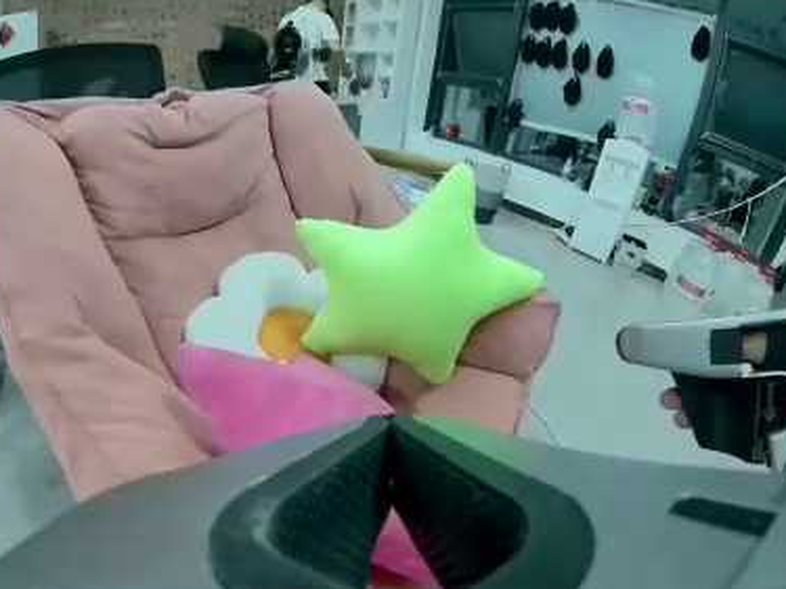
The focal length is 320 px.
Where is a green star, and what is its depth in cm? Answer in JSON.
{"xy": [409, 288], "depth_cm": 41.5}
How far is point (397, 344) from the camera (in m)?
0.448
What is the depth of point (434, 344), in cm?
44.6
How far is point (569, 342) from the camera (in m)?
1.363
